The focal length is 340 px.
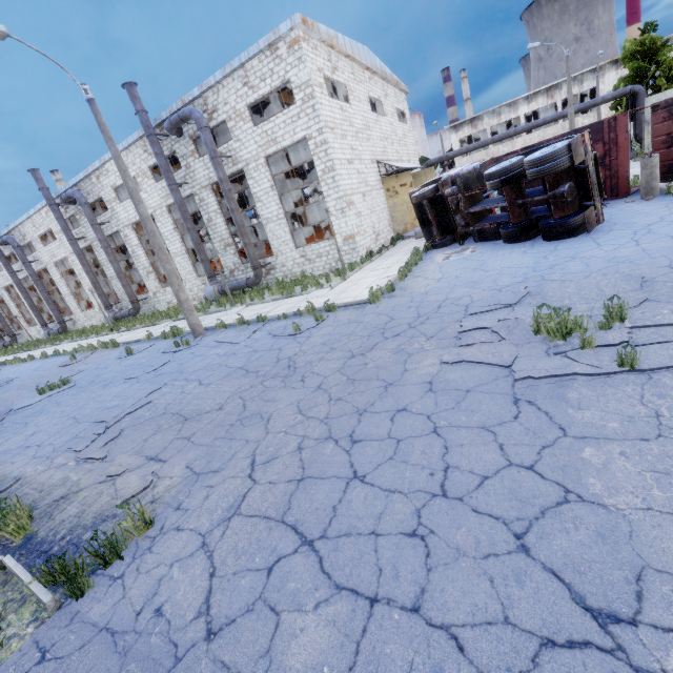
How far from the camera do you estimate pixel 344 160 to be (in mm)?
17984

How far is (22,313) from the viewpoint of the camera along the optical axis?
132 feet

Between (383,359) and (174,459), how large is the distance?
392cm

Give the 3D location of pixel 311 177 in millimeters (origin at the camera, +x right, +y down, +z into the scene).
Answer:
(-2625, -16925, 35750)

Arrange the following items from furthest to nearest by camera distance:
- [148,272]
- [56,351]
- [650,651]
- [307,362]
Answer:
[148,272]
[56,351]
[307,362]
[650,651]

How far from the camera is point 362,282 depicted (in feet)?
45.8

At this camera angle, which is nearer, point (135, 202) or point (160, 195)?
point (135, 202)

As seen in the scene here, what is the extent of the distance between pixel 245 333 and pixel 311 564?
31.1 feet

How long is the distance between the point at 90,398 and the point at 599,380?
12.2m

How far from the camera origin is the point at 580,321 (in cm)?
547

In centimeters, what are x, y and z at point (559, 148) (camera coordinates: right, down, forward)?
(627, -527, 945)

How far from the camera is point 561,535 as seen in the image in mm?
2545

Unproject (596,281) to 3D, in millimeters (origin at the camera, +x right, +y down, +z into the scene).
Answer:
(5079, -1077, 6566)

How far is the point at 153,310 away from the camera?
28.6 meters

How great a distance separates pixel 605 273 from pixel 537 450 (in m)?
5.32

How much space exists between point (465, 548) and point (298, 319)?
9.30 meters

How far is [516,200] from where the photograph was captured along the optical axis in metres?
11.7

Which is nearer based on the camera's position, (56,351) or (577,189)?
(577,189)

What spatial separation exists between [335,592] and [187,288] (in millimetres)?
26160

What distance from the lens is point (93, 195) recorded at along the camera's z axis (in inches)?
1012

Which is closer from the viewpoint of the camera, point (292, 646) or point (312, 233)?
point (292, 646)

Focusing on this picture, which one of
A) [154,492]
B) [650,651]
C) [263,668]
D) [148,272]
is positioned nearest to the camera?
[650,651]

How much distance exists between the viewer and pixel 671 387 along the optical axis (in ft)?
11.7
